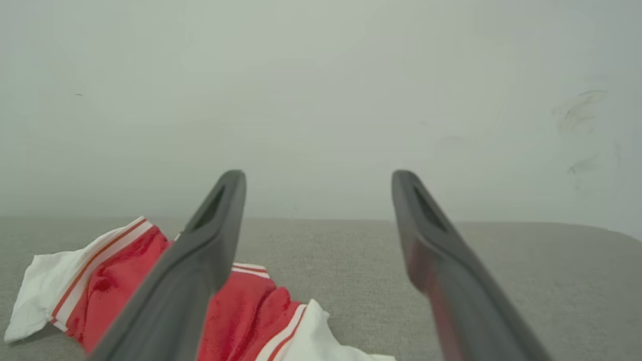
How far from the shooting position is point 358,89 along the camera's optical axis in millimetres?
587

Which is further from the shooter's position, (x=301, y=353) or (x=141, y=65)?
(x=141, y=65)

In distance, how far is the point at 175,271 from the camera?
7.5 cm

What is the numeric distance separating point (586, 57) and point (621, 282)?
0.346m

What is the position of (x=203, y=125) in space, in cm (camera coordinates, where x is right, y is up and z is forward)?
(-20.4, 9.6, 63.5)

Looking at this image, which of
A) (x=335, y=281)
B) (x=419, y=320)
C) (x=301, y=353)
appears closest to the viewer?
(x=301, y=353)

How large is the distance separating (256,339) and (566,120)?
563 millimetres

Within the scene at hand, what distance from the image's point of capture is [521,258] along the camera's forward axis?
40.0 cm

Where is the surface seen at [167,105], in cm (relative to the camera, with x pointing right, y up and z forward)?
(-26.6, 13.1, 62.8)

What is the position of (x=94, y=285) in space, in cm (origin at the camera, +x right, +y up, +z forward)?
(-21.0, -9.7, 34.0)

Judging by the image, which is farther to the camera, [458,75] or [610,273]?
[458,75]

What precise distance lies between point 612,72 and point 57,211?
1015 mm

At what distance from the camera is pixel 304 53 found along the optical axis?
0.575 m

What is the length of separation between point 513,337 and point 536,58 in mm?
598

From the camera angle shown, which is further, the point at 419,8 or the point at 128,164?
the point at 128,164

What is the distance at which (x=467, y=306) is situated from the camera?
7.0 cm

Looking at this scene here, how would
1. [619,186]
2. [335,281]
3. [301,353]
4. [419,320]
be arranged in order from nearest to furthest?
[301,353], [419,320], [335,281], [619,186]

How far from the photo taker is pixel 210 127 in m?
0.636

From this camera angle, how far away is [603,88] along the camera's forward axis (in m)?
0.548

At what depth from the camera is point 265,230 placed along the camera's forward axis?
47.5cm

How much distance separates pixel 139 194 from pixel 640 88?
2.824ft

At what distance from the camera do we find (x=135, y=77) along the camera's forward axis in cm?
61.7

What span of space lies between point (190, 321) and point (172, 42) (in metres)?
0.616
